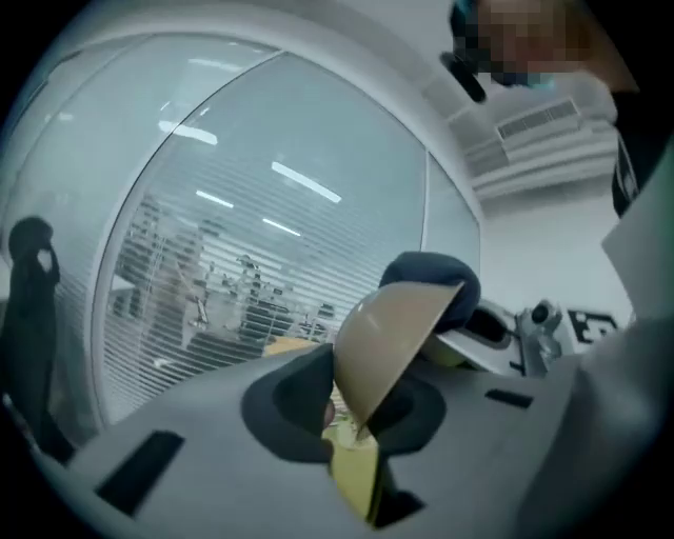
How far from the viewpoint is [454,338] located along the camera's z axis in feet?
0.295

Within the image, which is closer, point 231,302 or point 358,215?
point 231,302

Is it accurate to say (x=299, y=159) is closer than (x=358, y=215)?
Yes

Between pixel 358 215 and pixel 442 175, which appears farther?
pixel 442 175

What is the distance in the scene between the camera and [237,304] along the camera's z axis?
36.5 cm

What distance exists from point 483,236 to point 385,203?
1.510 metres

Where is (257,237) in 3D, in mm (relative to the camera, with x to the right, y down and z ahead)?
(-213, -81, 388)

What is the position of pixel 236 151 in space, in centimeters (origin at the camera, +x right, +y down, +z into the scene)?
(-29.0, -33.5, 34.6)

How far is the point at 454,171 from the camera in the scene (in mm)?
1014

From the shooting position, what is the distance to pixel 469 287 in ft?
0.267

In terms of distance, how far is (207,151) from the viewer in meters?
0.305

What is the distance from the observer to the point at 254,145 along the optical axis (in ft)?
1.216

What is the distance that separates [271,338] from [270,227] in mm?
307

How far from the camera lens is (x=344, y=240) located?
0.517m

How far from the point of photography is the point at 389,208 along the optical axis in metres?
0.621

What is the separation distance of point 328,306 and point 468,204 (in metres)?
1.500

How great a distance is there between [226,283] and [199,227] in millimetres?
158

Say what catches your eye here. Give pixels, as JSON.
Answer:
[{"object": "dark blue cloth", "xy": [432, 275]}, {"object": "bowl", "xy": [392, 340]}]
